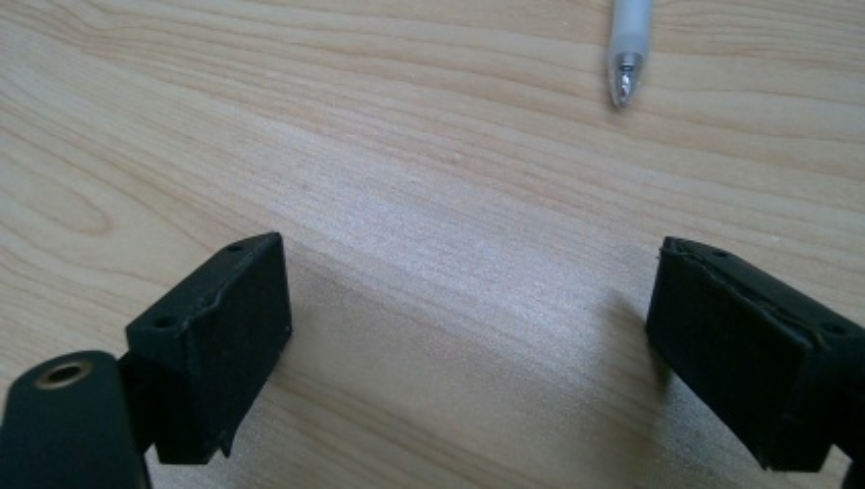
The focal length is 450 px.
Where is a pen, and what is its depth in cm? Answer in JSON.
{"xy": [623, 72], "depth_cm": 12.8}
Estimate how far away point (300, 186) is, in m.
0.118
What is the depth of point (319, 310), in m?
0.103
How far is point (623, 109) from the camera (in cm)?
13.1
